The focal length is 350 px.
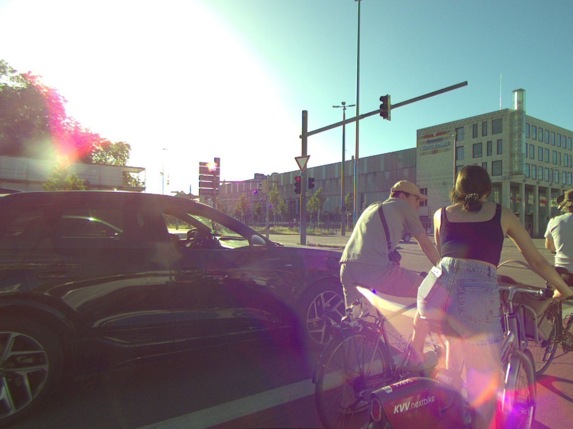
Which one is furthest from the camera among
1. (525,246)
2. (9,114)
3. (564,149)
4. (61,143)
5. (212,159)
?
(564,149)

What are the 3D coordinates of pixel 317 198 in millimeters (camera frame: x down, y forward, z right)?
(-1922, 44082, 3935)

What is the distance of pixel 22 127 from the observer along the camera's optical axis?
4721cm

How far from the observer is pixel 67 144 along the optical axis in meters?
48.9

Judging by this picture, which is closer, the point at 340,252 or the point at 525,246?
the point at 525,246

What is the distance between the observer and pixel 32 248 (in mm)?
2633

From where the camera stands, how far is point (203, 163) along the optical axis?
32.8 m

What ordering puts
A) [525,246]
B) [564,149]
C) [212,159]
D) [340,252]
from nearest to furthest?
[525,246] < [340,252] < [212,159] < [564,149]

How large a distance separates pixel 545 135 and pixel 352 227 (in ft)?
275

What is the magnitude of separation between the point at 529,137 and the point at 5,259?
3117 inches

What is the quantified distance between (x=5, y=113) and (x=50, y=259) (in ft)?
189

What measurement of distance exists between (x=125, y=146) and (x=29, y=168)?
26885 millimetres

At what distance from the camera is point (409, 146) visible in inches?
2985

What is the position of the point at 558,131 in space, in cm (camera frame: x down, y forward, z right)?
(-1613, 7143, 5498)

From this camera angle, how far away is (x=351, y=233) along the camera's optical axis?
2.62 m

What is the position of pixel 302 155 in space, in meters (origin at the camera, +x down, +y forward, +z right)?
(-2.62, 16.24, 0.75)

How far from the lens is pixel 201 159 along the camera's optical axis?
107ft

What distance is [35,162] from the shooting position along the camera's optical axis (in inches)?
1617

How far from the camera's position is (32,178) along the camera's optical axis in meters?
40.9

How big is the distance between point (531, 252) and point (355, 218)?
1.12 meters

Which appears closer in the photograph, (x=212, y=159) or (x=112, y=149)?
(x=212, y=159)

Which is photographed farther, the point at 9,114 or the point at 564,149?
the point at 564,149

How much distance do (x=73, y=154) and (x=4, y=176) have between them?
11373mm
